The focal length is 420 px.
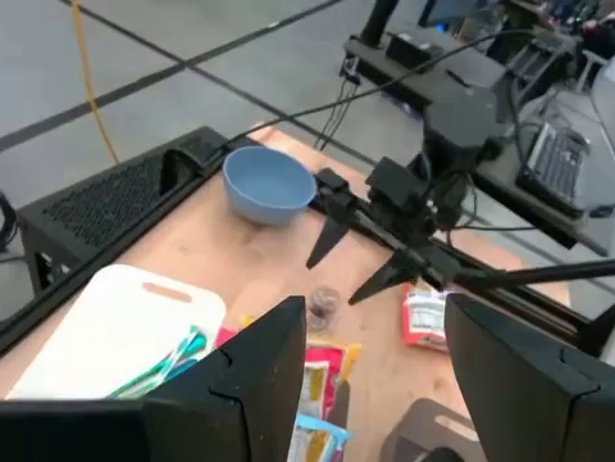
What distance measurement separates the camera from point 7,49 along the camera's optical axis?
7.606 ft

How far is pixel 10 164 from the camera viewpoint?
5.823 ft

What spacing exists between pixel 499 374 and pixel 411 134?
3163mm

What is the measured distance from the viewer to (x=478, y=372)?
8.3 cm

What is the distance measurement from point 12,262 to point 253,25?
2.95 metres

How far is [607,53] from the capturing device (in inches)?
152.36

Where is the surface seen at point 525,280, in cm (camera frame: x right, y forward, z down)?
(37.5, 68.6, 8.5)

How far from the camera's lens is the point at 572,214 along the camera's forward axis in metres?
0.91

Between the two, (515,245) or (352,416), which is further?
(515,245)

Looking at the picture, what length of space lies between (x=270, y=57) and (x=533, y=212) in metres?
2.84

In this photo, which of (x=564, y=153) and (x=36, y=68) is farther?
(x=36, y=68)

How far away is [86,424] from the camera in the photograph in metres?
0.04

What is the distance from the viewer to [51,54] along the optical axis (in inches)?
95.25

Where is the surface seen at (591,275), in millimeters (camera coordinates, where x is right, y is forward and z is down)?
(456, 633, 71)

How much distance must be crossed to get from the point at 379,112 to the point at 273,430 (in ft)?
10.73

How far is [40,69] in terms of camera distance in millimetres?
2290

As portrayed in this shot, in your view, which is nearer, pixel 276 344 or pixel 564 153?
pixel 276 344
